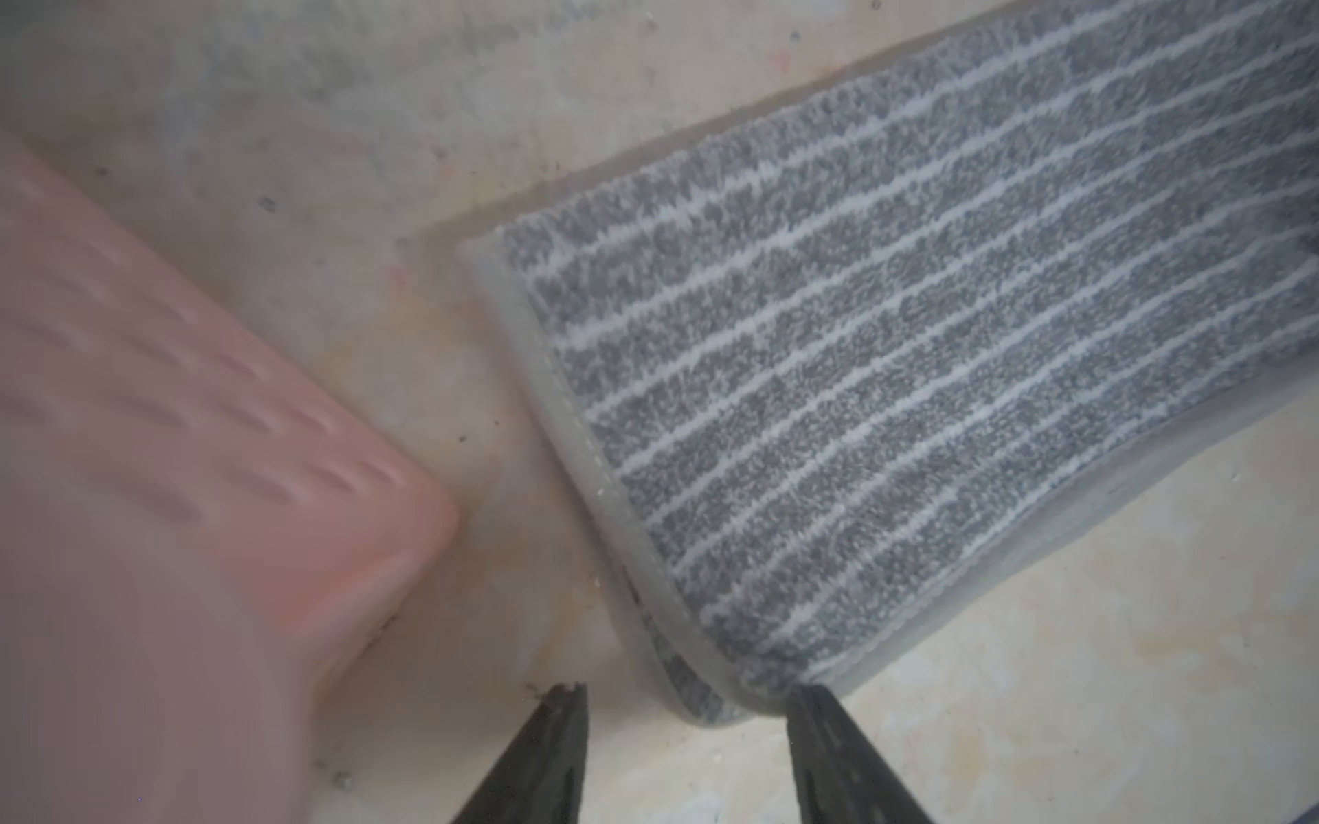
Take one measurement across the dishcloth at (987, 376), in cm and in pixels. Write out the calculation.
True size ≈ 13.1 cm
Opposite edges: (866, 69), (1055, 548)
Size in the image = √((1055 − 866)² + (548 − 69)²) = 515 px
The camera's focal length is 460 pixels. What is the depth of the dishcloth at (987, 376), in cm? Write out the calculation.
Depth = focal length × true size / size in the image = 460 × 13.1 / 515 = 11.7 cm
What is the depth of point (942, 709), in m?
0.130
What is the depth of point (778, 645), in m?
0.111
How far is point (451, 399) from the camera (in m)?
0.106
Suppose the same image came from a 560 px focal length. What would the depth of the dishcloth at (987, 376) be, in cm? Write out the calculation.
Depth = focal length × true size / size in the image = 560 × 13.1 / 515 = 14.2 cm
